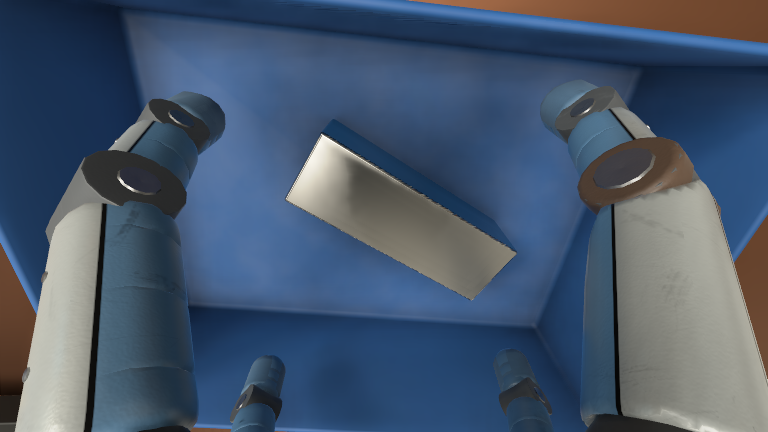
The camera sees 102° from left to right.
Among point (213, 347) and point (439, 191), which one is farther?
point (213, 347)

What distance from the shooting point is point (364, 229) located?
0.20 m

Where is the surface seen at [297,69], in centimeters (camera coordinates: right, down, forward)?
(-5.7, -9.6, 20.6)

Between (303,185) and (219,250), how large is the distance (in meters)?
0.13

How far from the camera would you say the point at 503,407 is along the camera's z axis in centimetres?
17.3

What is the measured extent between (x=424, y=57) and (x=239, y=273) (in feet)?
0.75

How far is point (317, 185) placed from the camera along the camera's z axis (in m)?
0.19

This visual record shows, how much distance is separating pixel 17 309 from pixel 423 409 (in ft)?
1.26

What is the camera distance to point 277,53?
0.20 meters

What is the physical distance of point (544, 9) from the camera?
7.76 inches

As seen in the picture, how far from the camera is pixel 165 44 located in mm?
198

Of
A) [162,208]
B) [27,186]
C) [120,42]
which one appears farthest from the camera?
[120,42]

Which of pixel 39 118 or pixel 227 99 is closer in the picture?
pixel 39 118

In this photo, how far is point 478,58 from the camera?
204 mm

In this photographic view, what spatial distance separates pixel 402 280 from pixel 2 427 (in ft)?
1.31

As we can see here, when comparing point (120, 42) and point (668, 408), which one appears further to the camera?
point (120, 42)

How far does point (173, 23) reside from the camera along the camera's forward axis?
7.62 inches

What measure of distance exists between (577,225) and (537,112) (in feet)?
0.34

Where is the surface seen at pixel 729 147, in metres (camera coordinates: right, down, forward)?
(0.169, -0.033, 0.153)

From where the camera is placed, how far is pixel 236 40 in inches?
7.80

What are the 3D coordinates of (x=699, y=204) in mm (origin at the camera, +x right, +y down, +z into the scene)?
(63, -2, 62)

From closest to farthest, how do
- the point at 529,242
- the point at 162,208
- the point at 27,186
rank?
1. the point at 162,208
2. the point at 27,186
3. the point at 529,242

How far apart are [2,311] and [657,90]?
56.7 centimetres
